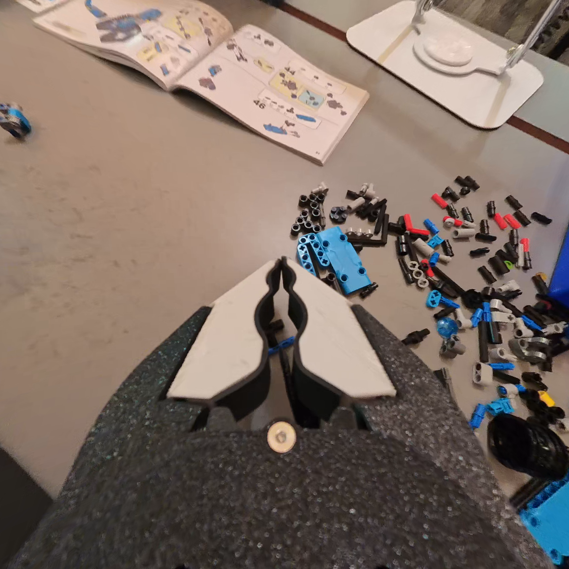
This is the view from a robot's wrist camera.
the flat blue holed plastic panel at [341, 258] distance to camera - 8 in
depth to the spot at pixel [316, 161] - 9 in
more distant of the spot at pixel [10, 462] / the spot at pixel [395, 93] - the spot at pixel [395, 93]
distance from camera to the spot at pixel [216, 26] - 11 in
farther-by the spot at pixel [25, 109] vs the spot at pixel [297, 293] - 5 in
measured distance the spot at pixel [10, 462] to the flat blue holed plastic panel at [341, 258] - 9 in
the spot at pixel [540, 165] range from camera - 10 in
